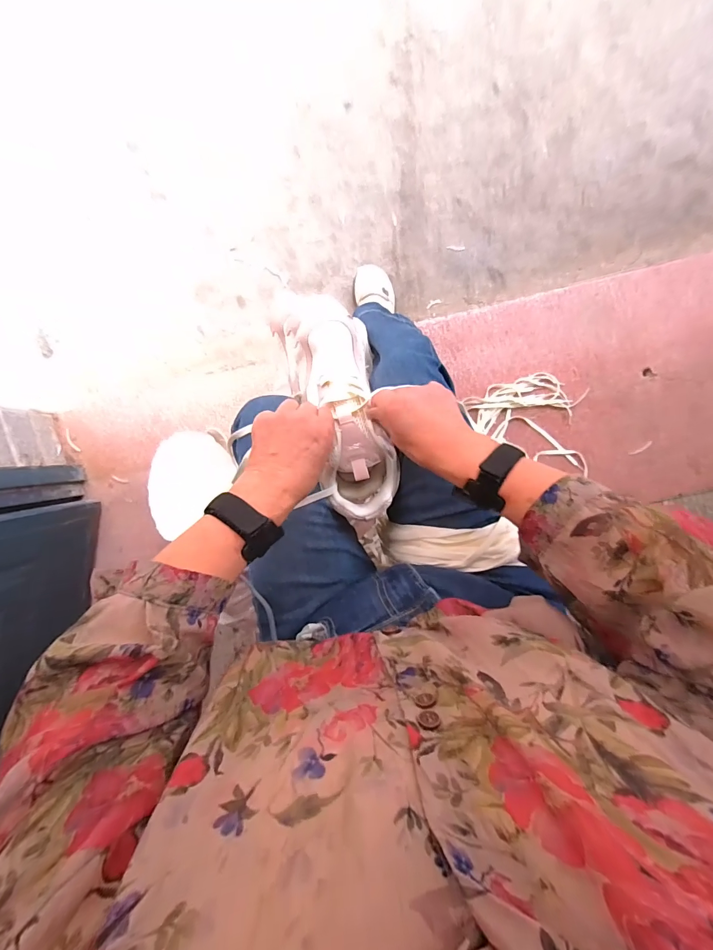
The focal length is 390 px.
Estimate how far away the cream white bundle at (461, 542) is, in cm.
44.2
